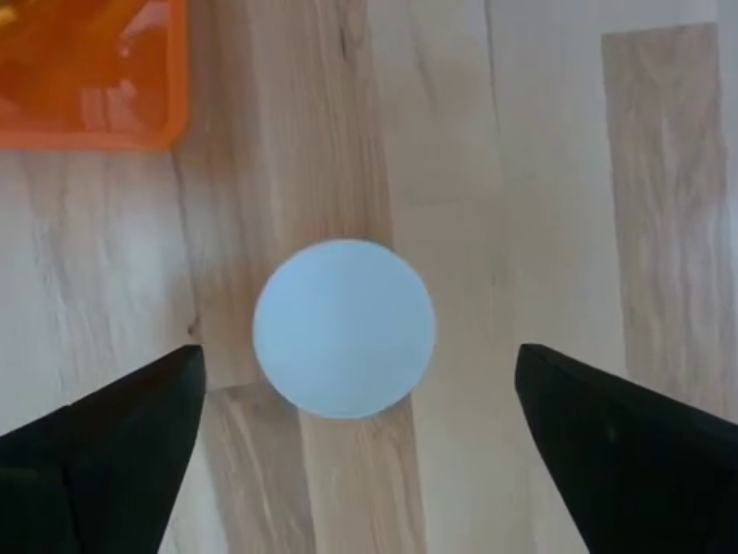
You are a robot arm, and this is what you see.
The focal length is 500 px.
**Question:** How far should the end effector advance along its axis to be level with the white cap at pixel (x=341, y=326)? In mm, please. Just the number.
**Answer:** 15

